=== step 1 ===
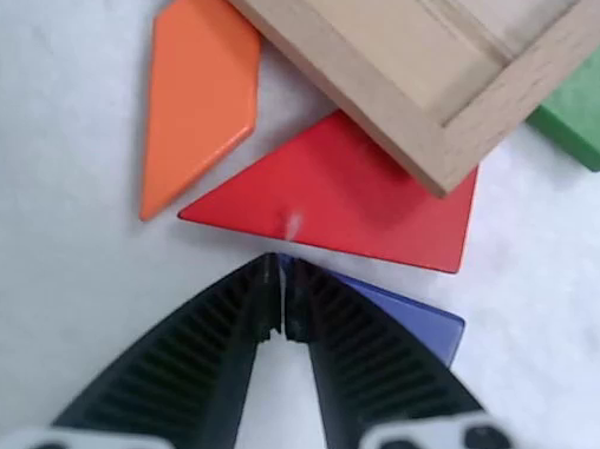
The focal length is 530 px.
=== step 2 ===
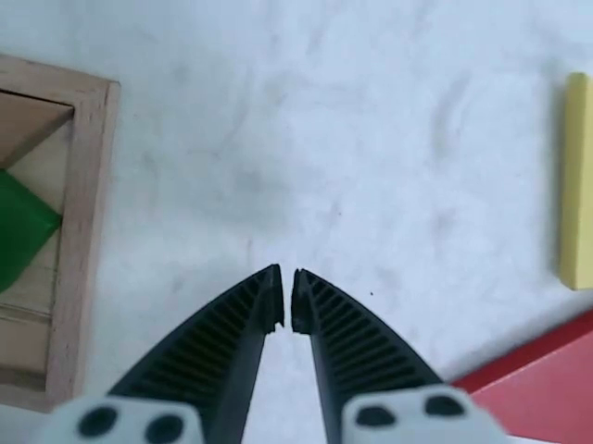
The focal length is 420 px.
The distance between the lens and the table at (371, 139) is thirteen centimetres.
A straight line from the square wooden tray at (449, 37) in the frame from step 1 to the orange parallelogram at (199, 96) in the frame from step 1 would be six centimetres long.
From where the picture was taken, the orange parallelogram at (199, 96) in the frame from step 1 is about thirteen centimetres away.
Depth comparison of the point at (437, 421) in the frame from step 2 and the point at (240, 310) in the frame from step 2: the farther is the point at (240, 310) in the frame from step 2.
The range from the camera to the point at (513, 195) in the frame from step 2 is thirteen centimetres.
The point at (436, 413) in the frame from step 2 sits eight centimetres from the camera.
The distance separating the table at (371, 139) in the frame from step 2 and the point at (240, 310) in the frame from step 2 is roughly six centimetres.
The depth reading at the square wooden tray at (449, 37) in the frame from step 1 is thirteen centimetres.
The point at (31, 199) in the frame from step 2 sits fourteen centimetres from the camera.
